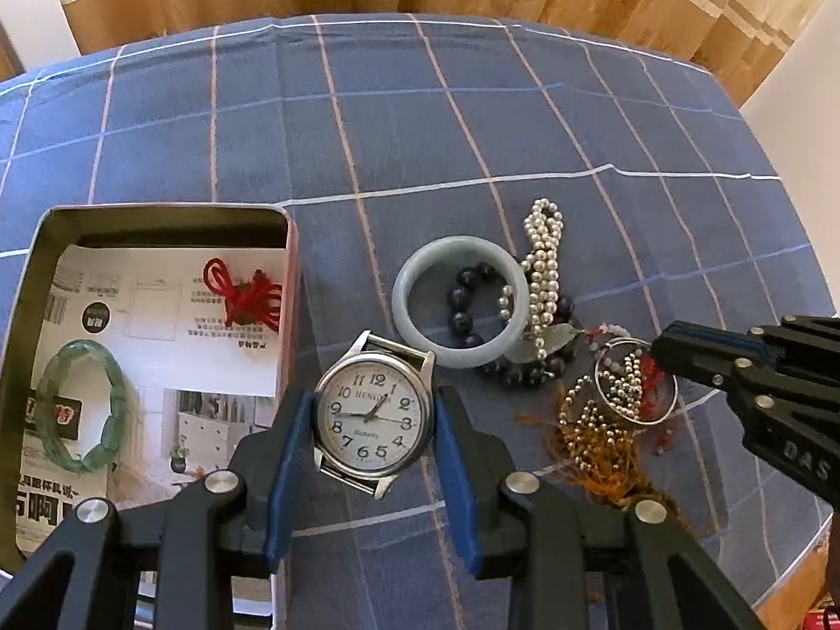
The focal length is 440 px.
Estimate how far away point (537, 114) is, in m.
0.31
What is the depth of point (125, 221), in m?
0.21
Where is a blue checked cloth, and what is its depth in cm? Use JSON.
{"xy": [393, 133], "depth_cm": 29.0}
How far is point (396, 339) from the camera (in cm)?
23.3
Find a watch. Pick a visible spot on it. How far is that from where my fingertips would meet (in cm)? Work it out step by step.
Where the fingertips would meet: at (367, 399), depth ≈ 13.1 cm
Watch: at (373, 419), depth ≈ 11.2 cm
Ahead = object depth - fingertip depth = 11.2 - 13.1 = -1.9 cm
Right of the fingertips ≈ 0.2 cm
Down from the fingertips ≈ 0.1 cm
Straight-line distance = sqrt(ahead^2 + right^2 + down^2) = sqrt((-1.9)^2 + 0.2^2 + 0.1^2) = 1.9 cm
